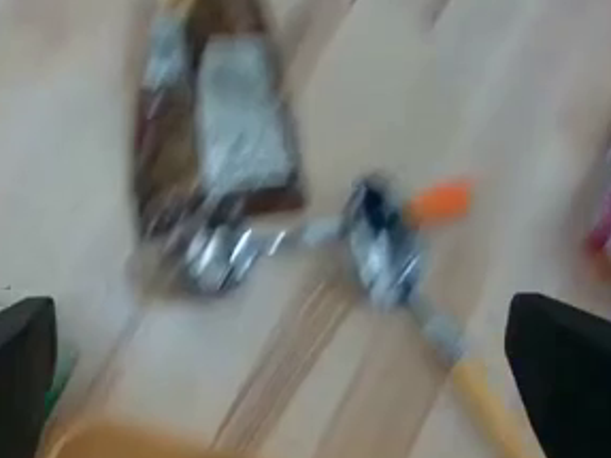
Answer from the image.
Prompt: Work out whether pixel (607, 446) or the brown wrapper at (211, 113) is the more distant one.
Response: the brown wrapper at (211, 113)

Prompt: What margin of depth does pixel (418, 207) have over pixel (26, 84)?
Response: 7.4 centimeters

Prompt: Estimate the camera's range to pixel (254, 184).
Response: 30.1 centimeters

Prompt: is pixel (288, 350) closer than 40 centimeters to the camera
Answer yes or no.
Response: yes

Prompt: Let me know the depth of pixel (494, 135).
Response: 36.9 centimeters

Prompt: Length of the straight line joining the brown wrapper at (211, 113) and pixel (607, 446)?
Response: 22.5 centimeters

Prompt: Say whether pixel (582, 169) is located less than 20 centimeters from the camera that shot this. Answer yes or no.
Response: no

